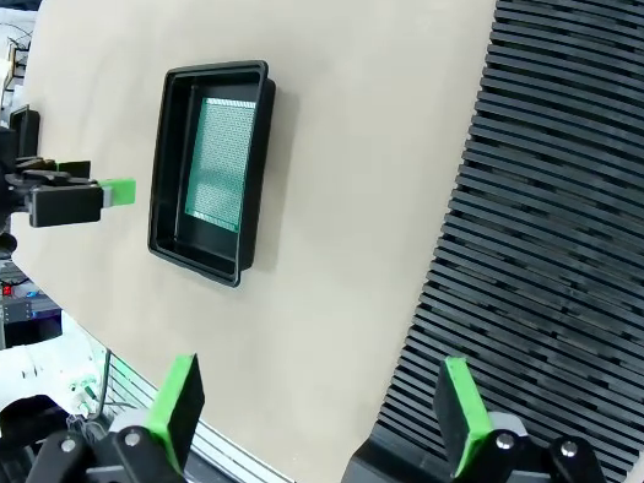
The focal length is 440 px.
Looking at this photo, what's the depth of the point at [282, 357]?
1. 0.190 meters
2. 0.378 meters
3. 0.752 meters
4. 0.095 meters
2.
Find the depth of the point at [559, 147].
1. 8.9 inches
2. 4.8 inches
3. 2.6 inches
1.
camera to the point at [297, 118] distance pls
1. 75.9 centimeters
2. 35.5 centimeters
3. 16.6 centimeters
2.
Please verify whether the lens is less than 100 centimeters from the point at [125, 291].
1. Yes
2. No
1.
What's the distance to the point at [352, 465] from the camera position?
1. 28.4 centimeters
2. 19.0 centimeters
1.
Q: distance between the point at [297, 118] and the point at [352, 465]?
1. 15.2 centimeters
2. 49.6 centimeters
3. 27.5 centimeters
3.
